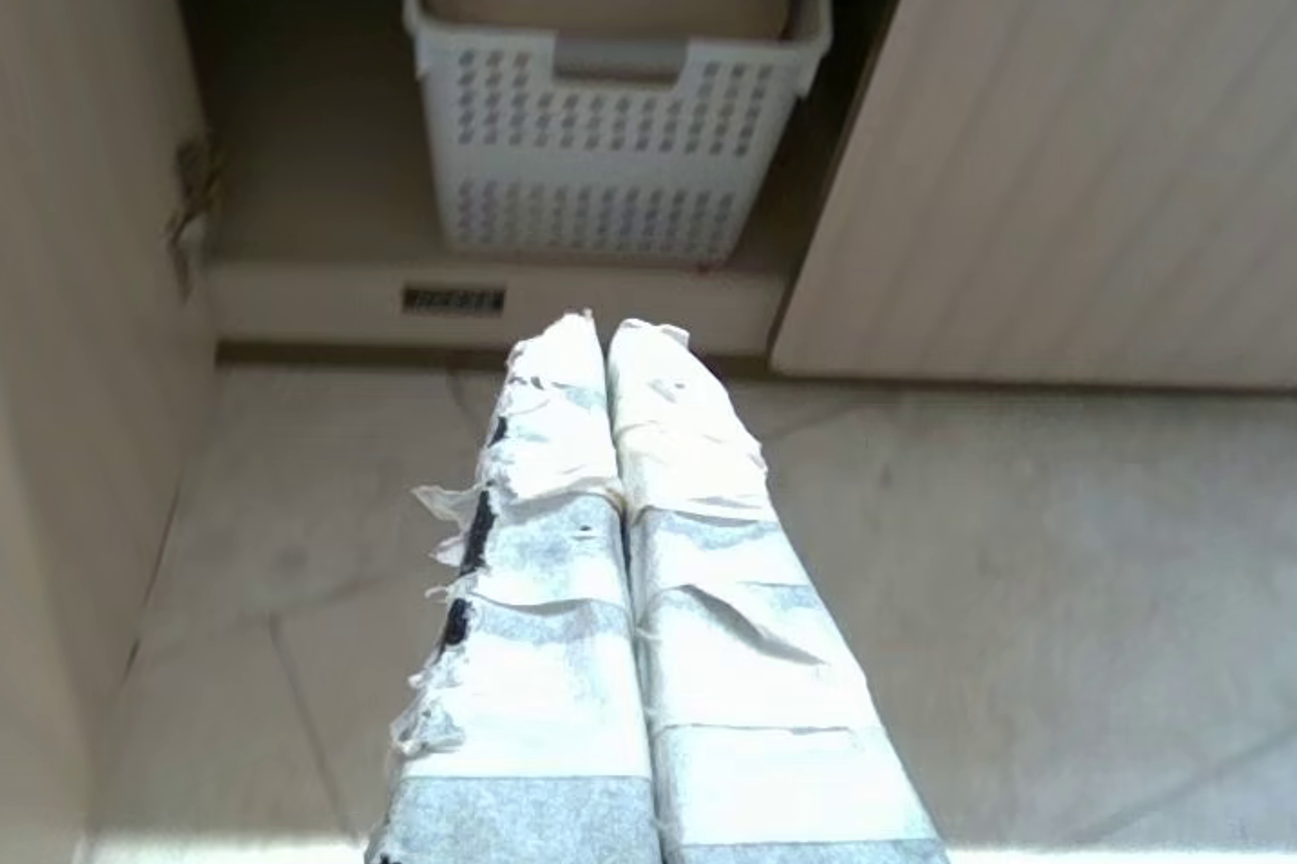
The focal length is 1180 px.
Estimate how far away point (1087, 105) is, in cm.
65.4
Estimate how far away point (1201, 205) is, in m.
0.719
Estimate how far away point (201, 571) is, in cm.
82.0
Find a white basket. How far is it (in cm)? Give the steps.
Pixel: (587, 163)
Opposite edges: (427, 121), (816, 67)
Span in the image = √((816 - 427)² + (121 - 67)²) = 393 px
Actual span ≈ 25.0 cm
Distance = focal length × actual span / span in the image = 1180 × 25.0 / 393 = 75.1 cm
